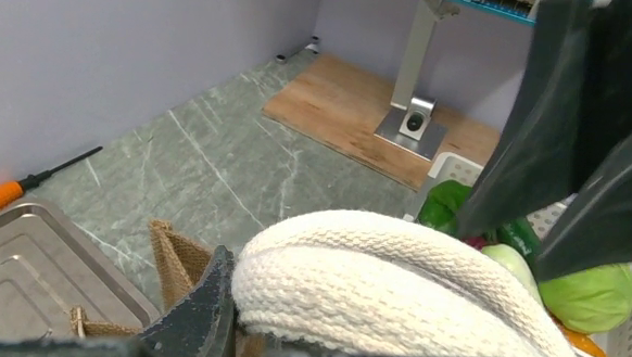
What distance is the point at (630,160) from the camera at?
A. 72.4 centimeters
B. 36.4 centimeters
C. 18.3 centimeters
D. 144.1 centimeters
C
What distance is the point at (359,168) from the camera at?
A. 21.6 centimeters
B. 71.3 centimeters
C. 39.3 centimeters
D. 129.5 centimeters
B
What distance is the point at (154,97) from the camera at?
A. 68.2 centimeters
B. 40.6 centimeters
A
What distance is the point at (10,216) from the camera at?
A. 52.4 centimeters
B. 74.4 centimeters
A
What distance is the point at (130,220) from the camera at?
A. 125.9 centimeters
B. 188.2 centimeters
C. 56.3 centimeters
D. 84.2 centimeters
C
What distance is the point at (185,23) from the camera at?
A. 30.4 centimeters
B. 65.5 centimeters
B
